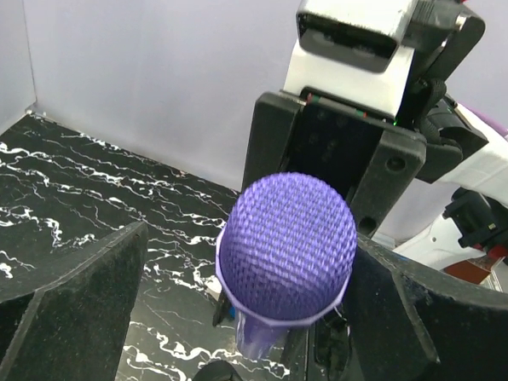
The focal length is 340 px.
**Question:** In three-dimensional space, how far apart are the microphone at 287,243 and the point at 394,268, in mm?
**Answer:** about 30 mm

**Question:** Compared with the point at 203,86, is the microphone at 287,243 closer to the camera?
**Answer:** yes

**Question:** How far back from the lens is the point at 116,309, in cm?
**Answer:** about 11 cm

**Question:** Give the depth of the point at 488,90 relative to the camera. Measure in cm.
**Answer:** about 59 cm

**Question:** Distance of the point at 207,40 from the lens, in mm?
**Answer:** about 623 mm

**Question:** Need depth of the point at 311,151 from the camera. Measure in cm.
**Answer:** about 18 cm

